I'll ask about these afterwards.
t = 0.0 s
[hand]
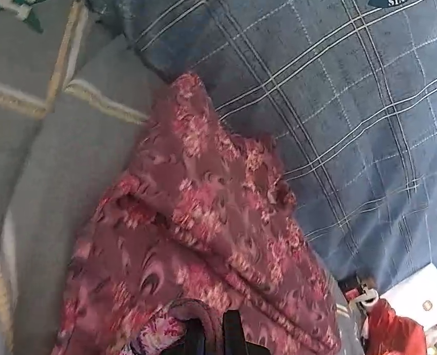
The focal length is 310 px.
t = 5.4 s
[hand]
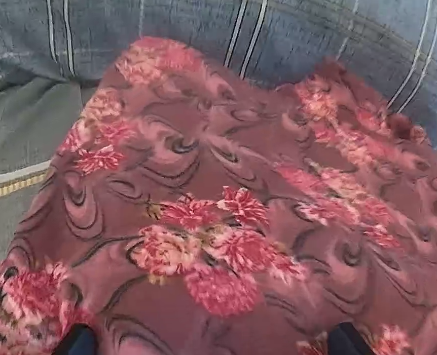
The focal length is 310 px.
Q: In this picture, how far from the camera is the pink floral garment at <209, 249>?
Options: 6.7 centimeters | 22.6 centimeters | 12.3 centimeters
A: 12.3 centimeters
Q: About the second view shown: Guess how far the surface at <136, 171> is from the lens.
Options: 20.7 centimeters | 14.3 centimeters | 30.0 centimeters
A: 14.3 centimeters
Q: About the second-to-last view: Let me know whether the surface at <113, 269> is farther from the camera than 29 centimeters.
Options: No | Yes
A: No
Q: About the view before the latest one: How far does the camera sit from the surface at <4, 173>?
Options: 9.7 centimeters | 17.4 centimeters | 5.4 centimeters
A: 17.4 centimeters
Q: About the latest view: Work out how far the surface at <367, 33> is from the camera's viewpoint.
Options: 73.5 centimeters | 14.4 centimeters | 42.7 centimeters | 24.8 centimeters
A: 24.8 centimeters
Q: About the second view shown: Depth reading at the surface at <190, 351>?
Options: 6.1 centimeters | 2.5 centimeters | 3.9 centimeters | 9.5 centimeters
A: 9.5 centimeters
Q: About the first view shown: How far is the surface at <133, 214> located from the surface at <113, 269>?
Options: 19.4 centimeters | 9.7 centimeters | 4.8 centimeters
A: 4.8 centimeters
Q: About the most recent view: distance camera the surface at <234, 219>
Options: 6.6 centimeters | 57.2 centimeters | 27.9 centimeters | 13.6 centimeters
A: 13.6 centimeters
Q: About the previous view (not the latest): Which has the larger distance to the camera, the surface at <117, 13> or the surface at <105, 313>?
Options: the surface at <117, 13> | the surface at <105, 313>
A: the surface at <117, 13>
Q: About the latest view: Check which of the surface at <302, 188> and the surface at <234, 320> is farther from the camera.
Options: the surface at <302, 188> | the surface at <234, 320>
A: the surface at <302, 188>
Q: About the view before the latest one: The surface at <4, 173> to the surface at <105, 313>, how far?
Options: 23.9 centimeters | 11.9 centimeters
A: 11.9 centimeters
